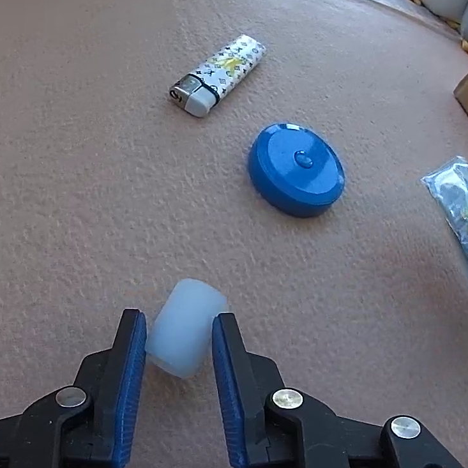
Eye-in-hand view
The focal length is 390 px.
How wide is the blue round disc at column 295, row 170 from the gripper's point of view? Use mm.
48 mm
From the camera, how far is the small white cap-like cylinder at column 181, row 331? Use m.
0.121 m
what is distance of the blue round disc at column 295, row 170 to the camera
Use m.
0.177 m
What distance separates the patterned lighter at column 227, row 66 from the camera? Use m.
0.210 m
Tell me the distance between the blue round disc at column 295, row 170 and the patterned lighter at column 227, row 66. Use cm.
7.6 cm
